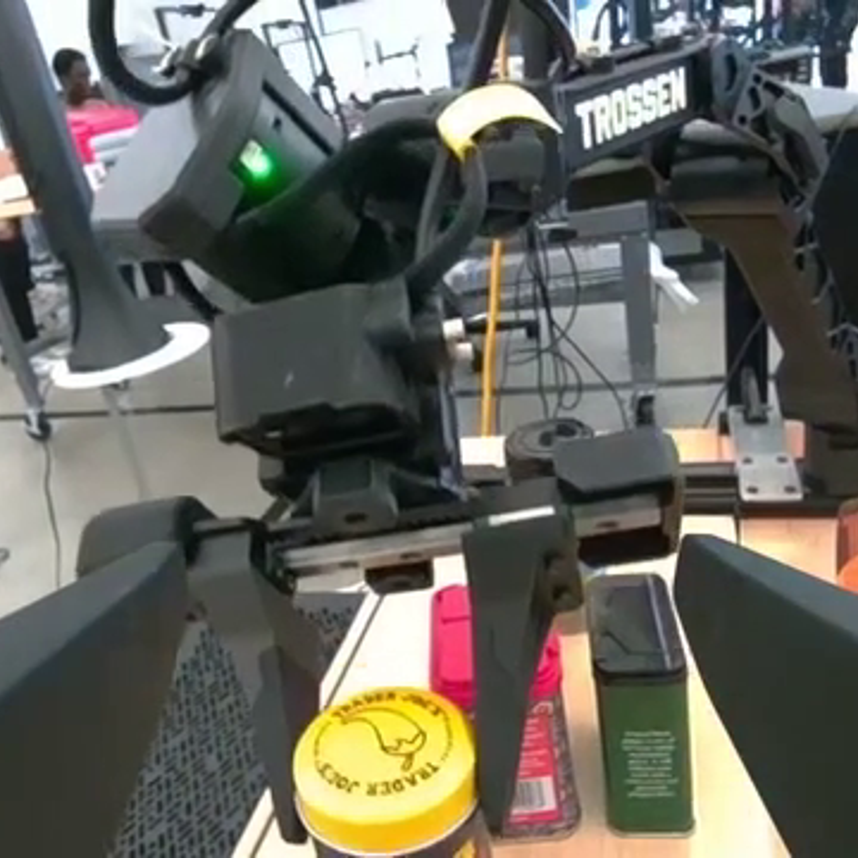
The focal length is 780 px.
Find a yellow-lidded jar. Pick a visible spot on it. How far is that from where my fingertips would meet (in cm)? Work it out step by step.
Where the fingertips would meet: at (444, 571), depth: about 11.0 cm
Yellow-lidded jar: at (384, 747), depth: about 20.4 cm
Forward = object depth - fingertip depth = 20.4 - 11.0 = 9.4 cm
Right of the fingertips: about -0.7 cm
Down from the fingertips: about 6.3 cm
Total distance = sqrt(forward^2 + right^2 + down^2) = sqrt(9.4^2 + (-0.7)^2 + 6.3^2) = 11.3 cm
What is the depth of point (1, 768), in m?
0.06
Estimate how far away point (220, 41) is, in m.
0.23
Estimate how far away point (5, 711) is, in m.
0.06
